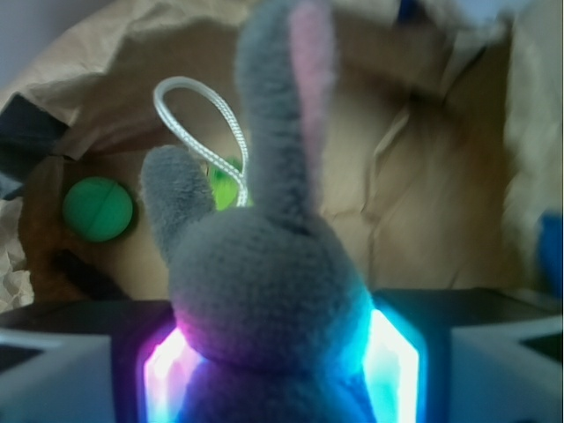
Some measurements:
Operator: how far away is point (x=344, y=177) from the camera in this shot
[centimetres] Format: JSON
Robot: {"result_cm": 19.8}
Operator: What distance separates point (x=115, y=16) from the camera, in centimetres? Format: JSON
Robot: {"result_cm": 9.9}
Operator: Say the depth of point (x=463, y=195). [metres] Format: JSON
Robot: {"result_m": 0.188}
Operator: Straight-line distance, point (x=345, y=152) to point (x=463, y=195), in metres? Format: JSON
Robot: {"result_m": 0.083}
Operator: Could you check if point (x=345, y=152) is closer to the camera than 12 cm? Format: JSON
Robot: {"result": false}
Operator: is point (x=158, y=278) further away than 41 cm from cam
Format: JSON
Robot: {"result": false}
